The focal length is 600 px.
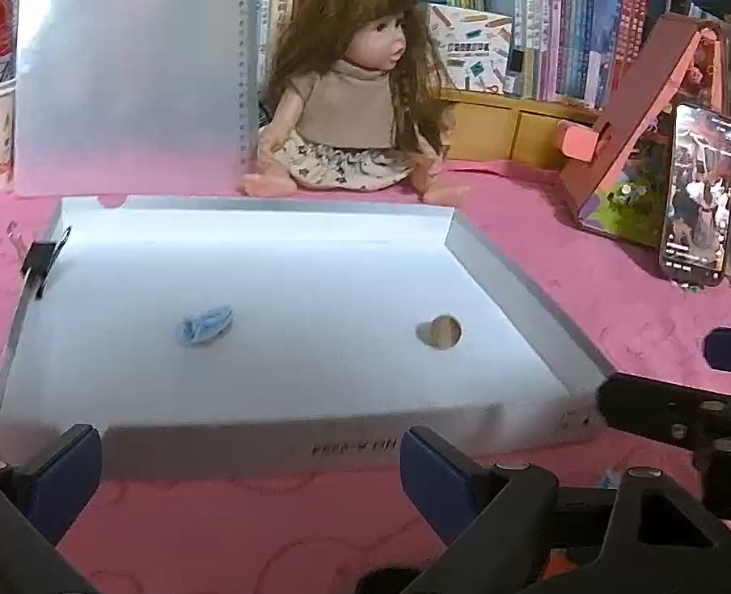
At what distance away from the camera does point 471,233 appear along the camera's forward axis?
0.46 meters

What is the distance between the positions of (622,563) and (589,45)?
33.23 inches

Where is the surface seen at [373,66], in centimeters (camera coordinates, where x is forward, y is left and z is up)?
(53.6, -1.3, 21.3)

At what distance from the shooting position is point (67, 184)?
0.46m

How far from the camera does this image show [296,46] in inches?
20.57

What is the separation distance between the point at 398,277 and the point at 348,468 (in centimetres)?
19.1

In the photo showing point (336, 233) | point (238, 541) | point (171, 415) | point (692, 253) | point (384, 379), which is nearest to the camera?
point (238, 541)

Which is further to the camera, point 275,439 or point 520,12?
point 520,12

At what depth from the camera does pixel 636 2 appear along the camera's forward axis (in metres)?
0.74

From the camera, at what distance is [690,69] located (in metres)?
0.52

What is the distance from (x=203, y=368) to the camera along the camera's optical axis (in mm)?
301

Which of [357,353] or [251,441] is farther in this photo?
[357,353]

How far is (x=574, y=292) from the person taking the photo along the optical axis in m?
0.47

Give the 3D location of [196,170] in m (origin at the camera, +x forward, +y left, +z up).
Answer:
(0.515, 0.149, 0.113)

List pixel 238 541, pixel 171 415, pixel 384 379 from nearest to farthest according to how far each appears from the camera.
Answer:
pixel 238 541, pixel 171 415, pixel 384 379

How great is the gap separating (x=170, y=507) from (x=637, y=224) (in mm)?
547

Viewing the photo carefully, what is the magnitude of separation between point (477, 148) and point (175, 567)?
624 millimetres

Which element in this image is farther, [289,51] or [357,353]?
[289,51]

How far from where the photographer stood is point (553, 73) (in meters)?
0.74

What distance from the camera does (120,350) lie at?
29.5 cm

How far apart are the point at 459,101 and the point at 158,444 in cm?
57.5

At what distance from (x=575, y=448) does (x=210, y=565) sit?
19.8 cm

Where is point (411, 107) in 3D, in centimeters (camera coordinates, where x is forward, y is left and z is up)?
(57.6, -5.0, 18.5)
